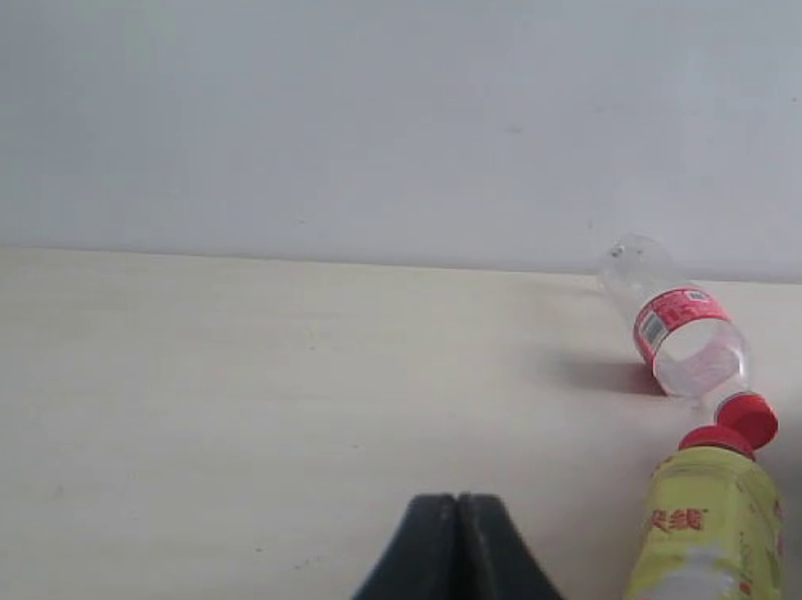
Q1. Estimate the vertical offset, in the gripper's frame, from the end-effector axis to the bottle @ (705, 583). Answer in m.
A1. down by 0.125 m

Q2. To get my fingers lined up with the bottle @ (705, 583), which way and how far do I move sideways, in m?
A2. right by 0.096 m

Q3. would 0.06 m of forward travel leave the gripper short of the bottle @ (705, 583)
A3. yes

